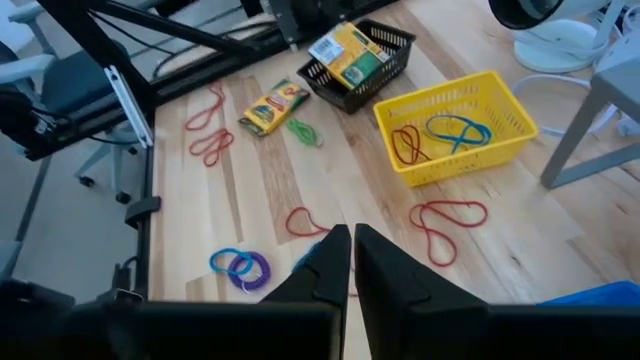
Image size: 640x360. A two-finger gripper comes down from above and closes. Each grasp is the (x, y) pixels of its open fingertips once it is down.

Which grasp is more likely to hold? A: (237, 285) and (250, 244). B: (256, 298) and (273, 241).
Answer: A

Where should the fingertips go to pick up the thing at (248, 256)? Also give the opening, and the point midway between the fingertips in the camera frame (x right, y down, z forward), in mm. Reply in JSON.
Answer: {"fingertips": [[233, 284], [247, 244]], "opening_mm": 51, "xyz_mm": [-99, 102, 403]}

